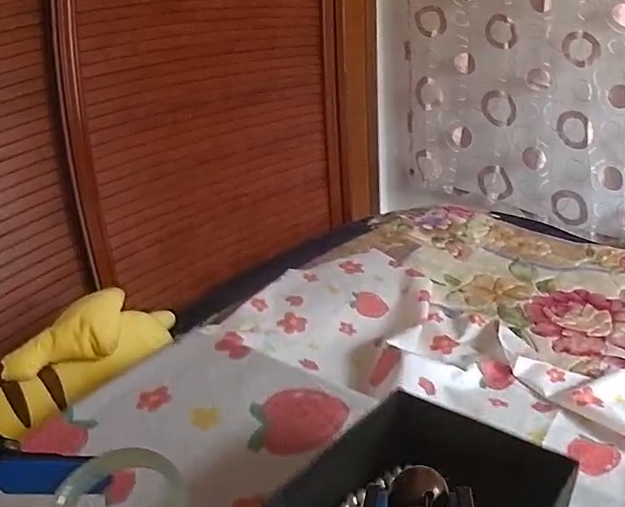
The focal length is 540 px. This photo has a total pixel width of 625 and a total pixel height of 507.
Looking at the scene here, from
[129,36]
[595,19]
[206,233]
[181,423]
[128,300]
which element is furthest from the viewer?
[595,19]

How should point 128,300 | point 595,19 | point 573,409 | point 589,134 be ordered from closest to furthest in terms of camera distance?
1. point 573,409
2. point 128,300
3. point 595,19
4. point 589,134

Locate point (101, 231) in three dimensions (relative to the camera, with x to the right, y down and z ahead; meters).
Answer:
(-0.400, -0.056, 0.968)

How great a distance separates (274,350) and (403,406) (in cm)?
55.5

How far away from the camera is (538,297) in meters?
1.110

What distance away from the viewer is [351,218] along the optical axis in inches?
60.33

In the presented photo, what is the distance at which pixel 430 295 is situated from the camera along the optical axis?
1113mm

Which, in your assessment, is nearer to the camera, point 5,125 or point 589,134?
point 5,125

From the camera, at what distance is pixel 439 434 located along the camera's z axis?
312 millimetres

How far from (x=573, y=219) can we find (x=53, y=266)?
183.6 cm

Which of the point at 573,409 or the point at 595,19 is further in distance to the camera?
the point at 595,19

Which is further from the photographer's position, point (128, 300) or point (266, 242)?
point (266, 242)

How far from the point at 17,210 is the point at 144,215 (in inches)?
10.38

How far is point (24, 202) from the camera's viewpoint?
874mm

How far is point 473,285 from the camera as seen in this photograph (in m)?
1.188

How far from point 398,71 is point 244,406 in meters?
2.117

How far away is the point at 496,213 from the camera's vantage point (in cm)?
152.4

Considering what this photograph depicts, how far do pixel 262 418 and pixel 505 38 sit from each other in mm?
1958

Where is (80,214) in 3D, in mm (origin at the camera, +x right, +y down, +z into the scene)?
(-428, -89, 930)

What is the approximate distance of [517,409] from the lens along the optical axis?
755mm

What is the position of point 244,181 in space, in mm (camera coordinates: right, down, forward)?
(-158, -167, 1233)

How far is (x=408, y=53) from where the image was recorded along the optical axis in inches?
87.55

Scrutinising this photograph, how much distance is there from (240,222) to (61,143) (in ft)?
1.552
